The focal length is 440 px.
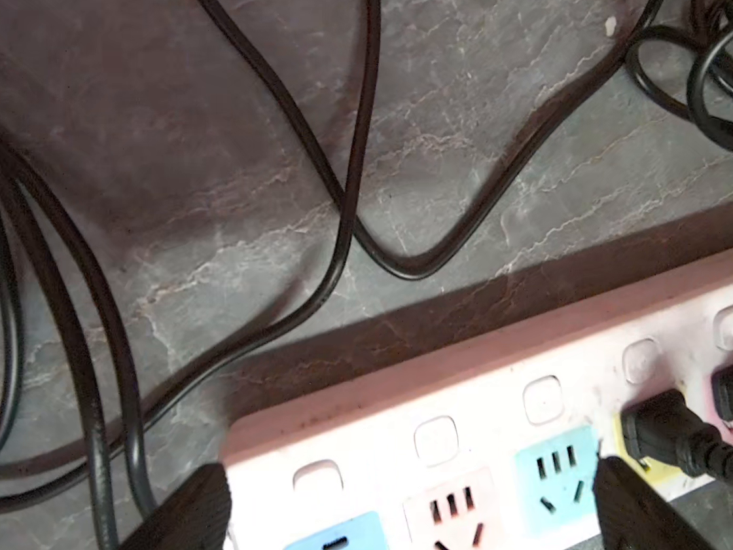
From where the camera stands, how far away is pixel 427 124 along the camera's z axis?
6.56 inches

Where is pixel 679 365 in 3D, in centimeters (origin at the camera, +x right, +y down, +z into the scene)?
(12.2, 3.3, 16.4)

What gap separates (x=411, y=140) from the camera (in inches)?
6.58

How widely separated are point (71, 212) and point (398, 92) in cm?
12.0

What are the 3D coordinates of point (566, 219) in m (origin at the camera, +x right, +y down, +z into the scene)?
(0.086, -0.023, 0.179)

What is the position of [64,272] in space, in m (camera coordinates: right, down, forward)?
(-0.102, -0.002, 0.162)

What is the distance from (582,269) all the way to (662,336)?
0.128 ft

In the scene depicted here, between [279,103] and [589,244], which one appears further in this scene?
[589,244]

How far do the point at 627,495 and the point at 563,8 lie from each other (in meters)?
0.17

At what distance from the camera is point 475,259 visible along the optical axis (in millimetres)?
178

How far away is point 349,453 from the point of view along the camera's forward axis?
15.4cm

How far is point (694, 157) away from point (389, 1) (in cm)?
14.9

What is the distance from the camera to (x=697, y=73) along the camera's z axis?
0.13 metres

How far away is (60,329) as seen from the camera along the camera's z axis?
0.15 meters

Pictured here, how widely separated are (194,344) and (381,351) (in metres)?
0.07

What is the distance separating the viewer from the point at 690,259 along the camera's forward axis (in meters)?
0.19

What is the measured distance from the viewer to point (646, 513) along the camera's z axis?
75 millimetres

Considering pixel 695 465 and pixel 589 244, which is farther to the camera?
pixel 589 244

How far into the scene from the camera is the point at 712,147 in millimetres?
181

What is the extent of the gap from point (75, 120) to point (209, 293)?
0.07 m
